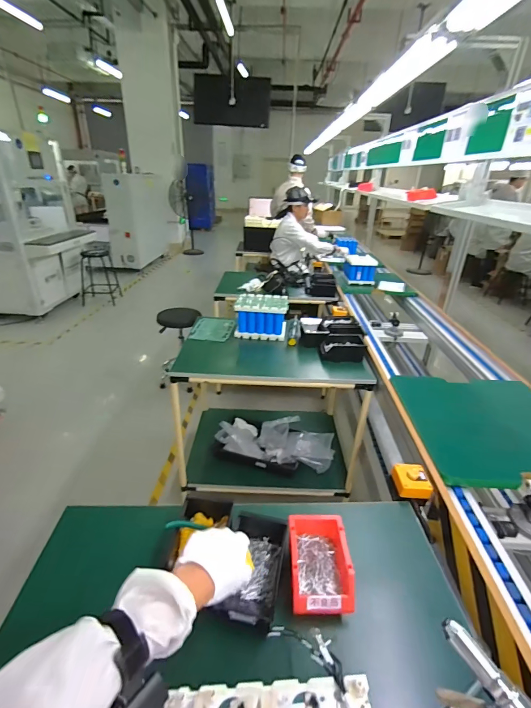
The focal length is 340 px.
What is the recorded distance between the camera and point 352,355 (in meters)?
1.571

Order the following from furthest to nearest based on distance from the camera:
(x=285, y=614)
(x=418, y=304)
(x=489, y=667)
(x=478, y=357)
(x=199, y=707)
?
(x=418, y=304) > (x=478, y=357) > (x=285, y=614) > (x=199, y=707) > (x=489, y=667)

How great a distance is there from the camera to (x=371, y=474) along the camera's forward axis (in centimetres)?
148.7

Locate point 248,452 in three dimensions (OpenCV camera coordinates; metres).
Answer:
(-0.093, 0.528, 1.848)

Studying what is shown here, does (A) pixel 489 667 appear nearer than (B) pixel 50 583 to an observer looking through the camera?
Yes

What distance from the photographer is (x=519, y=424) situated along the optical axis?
1.195m

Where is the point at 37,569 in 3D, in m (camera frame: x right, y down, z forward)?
(-0.447, 0.423, 0.674)

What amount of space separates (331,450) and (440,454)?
0.635 m

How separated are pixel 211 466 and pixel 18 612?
4.281 feet

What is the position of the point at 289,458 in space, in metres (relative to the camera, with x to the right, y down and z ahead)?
(0.128, 0.559, 1.840)

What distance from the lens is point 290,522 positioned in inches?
27.84

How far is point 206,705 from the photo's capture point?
1.304 ft

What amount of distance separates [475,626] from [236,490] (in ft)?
4.054

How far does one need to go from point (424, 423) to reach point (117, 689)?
4.476 feet

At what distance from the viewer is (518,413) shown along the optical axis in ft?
3.954

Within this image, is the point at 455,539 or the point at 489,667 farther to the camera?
the point at 455,539

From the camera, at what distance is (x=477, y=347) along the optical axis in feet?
5.983

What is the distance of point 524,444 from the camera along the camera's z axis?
116.9 centimetres

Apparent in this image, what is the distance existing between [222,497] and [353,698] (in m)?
1.382

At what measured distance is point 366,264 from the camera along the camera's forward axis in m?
2.652

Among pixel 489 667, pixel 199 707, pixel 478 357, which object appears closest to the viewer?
pixel 489 667

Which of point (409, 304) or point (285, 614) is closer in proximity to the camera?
point (285, 614)

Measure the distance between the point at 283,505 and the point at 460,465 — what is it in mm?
830
